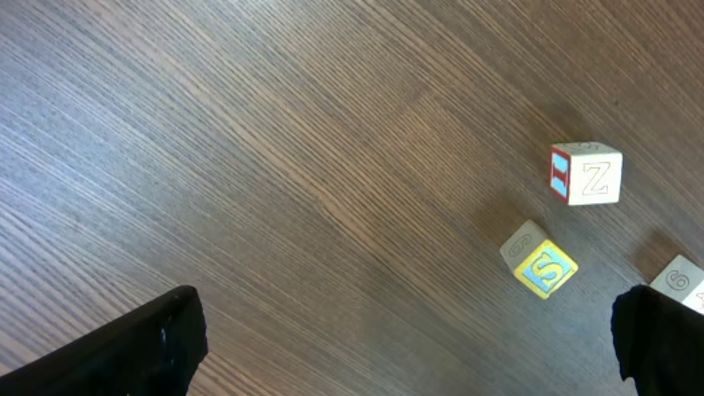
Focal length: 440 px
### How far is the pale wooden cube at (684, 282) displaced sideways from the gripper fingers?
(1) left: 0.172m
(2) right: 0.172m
(2) right: 0.172m

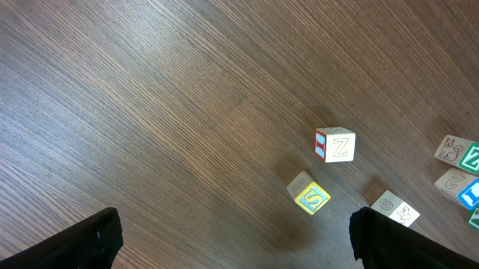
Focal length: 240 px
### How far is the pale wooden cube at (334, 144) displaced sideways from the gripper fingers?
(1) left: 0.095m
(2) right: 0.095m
(2) right: 0.095m

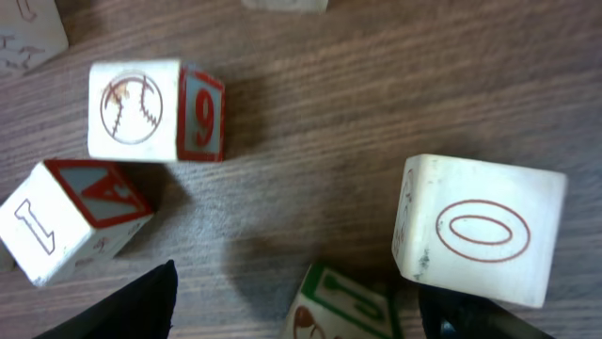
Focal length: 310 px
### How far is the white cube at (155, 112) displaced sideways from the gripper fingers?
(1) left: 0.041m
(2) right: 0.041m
(1) left: 0.041m

